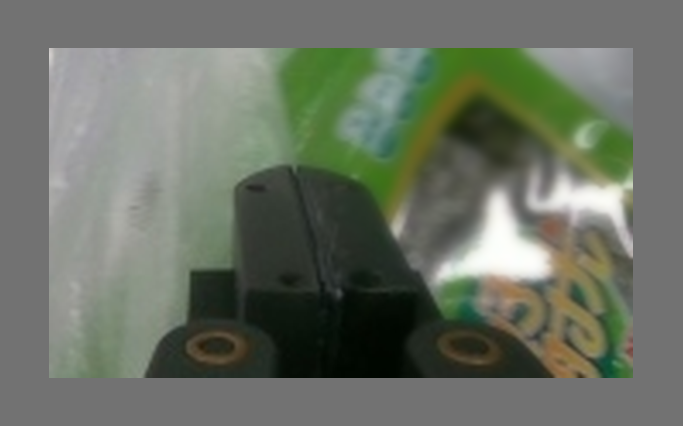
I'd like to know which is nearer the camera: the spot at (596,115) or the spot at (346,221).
the spot at (346,221)

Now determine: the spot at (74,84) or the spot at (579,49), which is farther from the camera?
the spot at (579,49)

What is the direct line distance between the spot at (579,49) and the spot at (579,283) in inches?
2.6in

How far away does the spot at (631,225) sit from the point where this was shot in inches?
6.8in

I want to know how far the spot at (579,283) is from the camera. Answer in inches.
6.4in

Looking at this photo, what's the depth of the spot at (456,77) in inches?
6.2in

